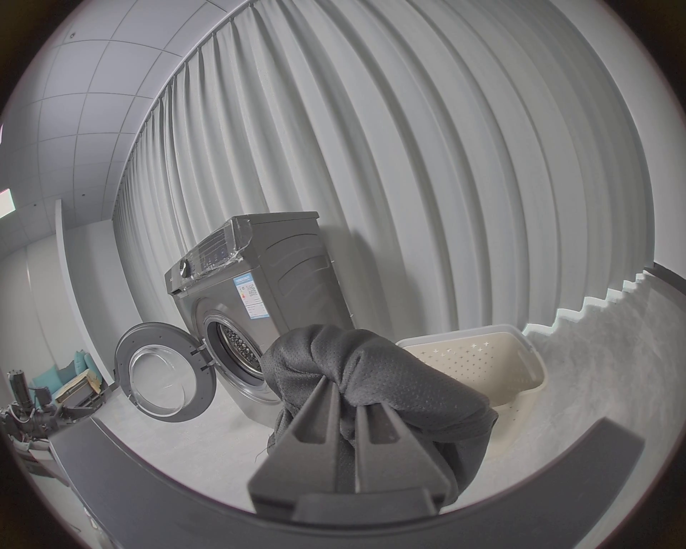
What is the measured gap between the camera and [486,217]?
0.662 meters

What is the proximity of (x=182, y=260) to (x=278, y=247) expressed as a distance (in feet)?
1.085

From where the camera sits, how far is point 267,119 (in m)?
0.795

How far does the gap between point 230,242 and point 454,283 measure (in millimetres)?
890

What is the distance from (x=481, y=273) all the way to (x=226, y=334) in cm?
112.0

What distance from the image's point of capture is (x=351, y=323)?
2.563ft

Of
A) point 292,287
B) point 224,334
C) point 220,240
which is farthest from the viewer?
point 224,334

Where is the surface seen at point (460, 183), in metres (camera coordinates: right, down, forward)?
(0.461, -0.357, 0.616)

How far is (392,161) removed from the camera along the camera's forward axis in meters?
0.700

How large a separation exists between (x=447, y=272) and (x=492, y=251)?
23.2 centimetres

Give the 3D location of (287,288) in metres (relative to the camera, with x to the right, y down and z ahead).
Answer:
(-0.145, 0.039, 0.471)

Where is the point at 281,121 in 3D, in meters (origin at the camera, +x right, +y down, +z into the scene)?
(-0.308, -0.756, 0.733)

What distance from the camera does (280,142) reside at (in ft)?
2.763

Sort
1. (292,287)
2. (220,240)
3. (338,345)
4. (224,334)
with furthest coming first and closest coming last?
(224,334), (292,287), (220,240), (338,345)

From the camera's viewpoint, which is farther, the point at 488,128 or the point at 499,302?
the point at 499,302

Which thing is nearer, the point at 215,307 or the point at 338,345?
the point at 338,345

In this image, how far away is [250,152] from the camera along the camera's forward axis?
2.997 ft

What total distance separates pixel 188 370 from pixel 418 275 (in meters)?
1.088

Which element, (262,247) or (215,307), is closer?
(262,247)

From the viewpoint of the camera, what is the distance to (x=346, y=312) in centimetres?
75.8

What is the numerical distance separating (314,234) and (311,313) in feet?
0.975

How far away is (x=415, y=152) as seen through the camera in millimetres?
661

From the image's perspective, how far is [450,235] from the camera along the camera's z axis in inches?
28.92
